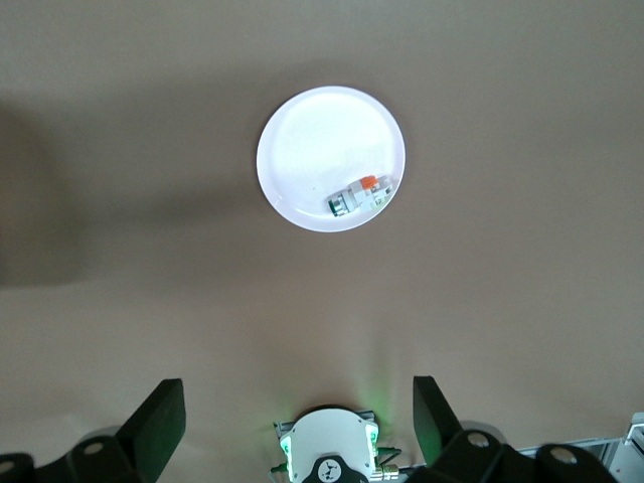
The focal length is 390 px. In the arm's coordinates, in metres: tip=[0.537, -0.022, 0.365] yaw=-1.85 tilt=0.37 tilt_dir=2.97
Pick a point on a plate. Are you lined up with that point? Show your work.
Plate: at (307, 141)
Spot straight below the gripper: (299, 155)
Offset right in the image ≈ 0.011 m
Offset up in the image ≈ 0.017 m
Image right, in the arm's axes = (cos(yaw), sin(yaw)) = (cos(-1.85), sin(-1.85)) = (-0.276, -0.961)
Image up, in the arm's axes = (-sin(yaw), cos(yaw)) = (0.961, -0.276)
Move = offset right × image right + offset up × image up = 0.011 × (-0.276, -0.961) + 0.017 × (0.961, -0.276) = (0.013, -0.015) m
Target = tip + move = (0.537, -0.022) + (0.013, -0.015) = (0.550, -0.037) m
Distance to move = √(0.013² + (-0.015)²) = 0.01985 m
Lined up (within 0.02 m)? 0.01985 < 0.02, so yes
